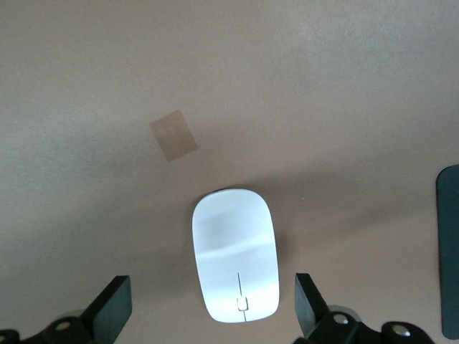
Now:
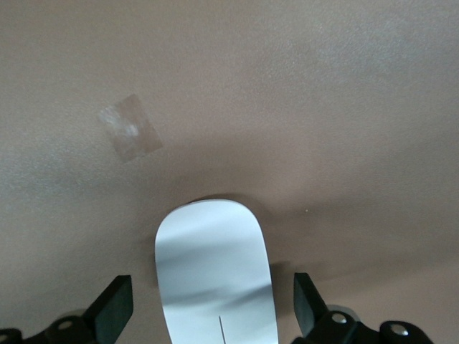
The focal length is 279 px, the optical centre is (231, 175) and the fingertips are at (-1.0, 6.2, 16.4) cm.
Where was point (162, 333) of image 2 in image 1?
[194, 277]
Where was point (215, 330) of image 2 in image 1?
[233, 280]
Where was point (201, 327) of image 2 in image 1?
[224, 279]
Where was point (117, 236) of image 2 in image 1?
[161, 214]
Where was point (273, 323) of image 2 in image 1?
[276, 271]
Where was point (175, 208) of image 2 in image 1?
[206, 195]
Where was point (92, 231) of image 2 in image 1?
[141, 210]
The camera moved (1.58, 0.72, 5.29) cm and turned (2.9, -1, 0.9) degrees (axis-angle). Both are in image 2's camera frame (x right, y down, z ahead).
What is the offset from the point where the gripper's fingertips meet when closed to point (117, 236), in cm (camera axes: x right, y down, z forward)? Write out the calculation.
Same point in image 1: (161, 214)
Lens distortion: small
Without the rotation = (161, 214) rotated by (-2.9, 1, -0.9) degrees = (166, 229)
Parallax in x = 166 - 117 = 49 px
Pixels from centre = 166 - 231 = -65 px
Depth = (focal length · move right - pixels from centre · move ahead) / parallax = (279 · 1.58 - (-65) · 5.29) / 49 = (440.82 - (-343.85)) / 49 = 784.67 / 49 = 16.0 cm
Right of the camera = (x - centre x) · depth / focal length = (117 - 231) · 16.0 / 279 = -6.5 cm
Down from the camera = (y - centre y) · depth / focal length = (236 - 175) · 16.0 / 279 = 3.5 cm
Offset = (right, down, depth) - fingertips = (-6.5, 3.5, 16.0) - (-1.0, 6.2, 16.4) = (-5.5, -2.7, -0.4) cm
Between the fingers? no
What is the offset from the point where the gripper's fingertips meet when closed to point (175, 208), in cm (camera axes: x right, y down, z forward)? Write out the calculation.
Same point in image 1: (206, 195)
Lens distortion: small
Without the rotation = (206, 195) rotated by (-2.9, 1, -0.9) degrees = (211, 210)
Parallax in x = 211 - 175 = 36 px
Pixels from centre = 211 - 231 = -20 px
Depth = (focal length · move right - pixels from centre · move ahead) / parallax = (279 · 1.58 - (-20) · 5.29) / 36 = (440.82 - (-105.8)) / 36 = 546.62 / 36 = 15.2 cm
Right of the camera = (x - centre x) · depth / focal length = (175 - 231) · 15.2 / 279 = -3.1 cm
Down from the camera = (y - centre y) · depth / focal length = (208 - 175) · 15.2 / 279 = 1.8 cm
Offset = (right, down, depth) - fingertips = (-3.1, 1.8, 15.2) - (-1.0, 6.2, 16.4) = (-2.1, -4.4, -1.2) cm
Between the fingers? no
